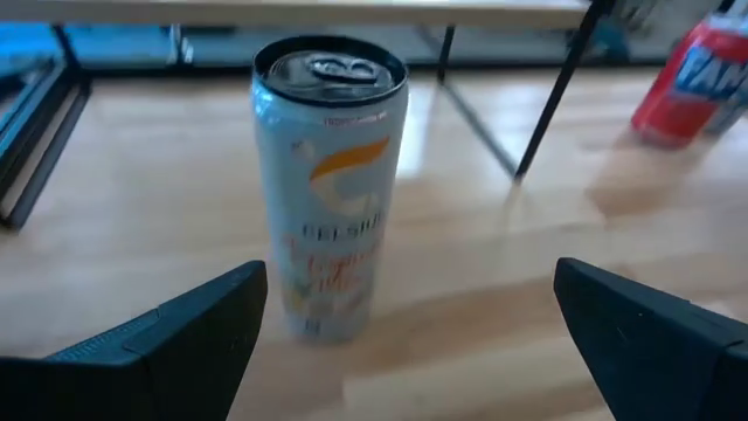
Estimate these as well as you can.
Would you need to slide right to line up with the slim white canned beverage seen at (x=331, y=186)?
No.

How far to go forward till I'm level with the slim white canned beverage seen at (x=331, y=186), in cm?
Roughly 3.2 centimeters.

